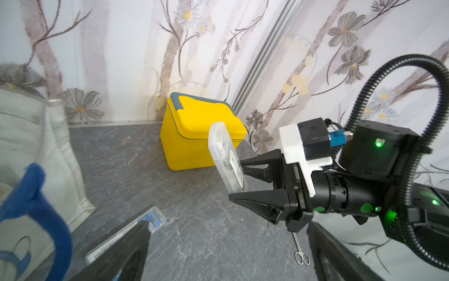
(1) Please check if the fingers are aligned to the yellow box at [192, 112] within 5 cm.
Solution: no
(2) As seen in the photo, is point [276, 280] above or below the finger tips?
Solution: below
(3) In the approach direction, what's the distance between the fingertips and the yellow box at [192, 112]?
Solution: roughly 0.31 m
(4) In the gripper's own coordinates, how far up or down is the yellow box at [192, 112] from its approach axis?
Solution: down by 0.03 m
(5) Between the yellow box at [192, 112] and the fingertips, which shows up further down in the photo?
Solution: the fingertips
